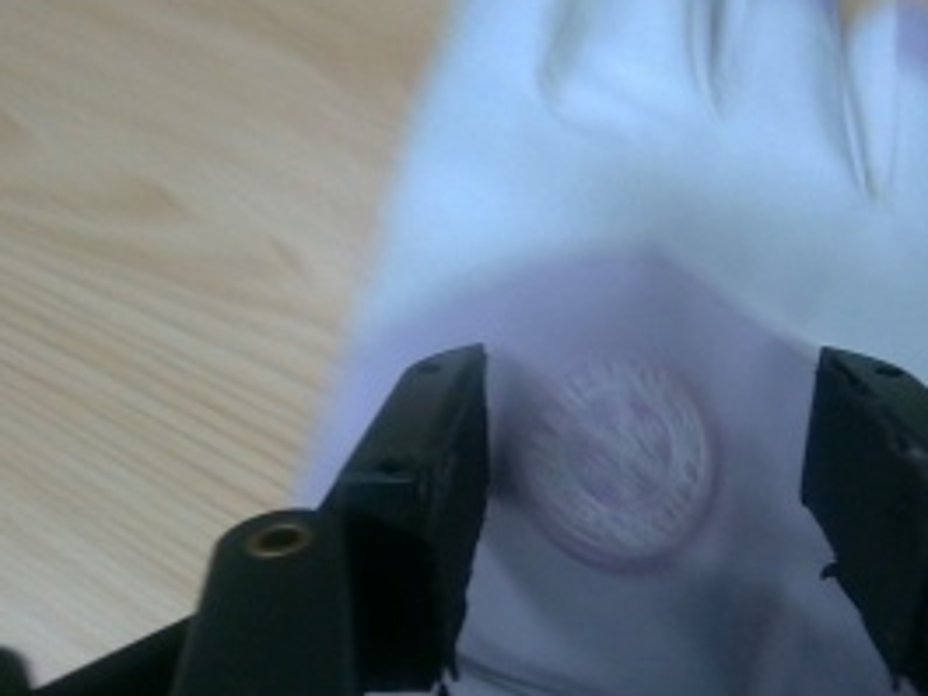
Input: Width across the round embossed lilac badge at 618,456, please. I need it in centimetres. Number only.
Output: 2.3
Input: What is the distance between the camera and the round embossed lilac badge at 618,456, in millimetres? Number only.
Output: 92
